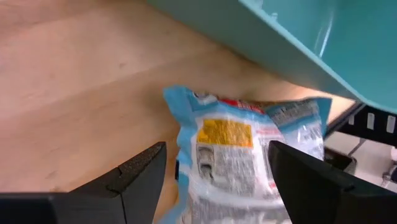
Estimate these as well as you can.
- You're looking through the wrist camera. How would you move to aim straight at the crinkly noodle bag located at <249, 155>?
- right by 0.019 m and down by 0.009 m
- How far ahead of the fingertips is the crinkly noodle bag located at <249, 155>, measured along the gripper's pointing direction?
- 0.008 m
